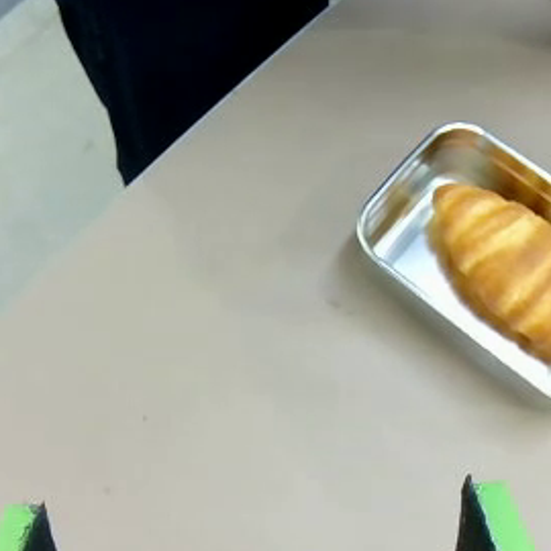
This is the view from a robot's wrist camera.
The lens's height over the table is 46.1 cm.
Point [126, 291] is 0.0 cm above the table.
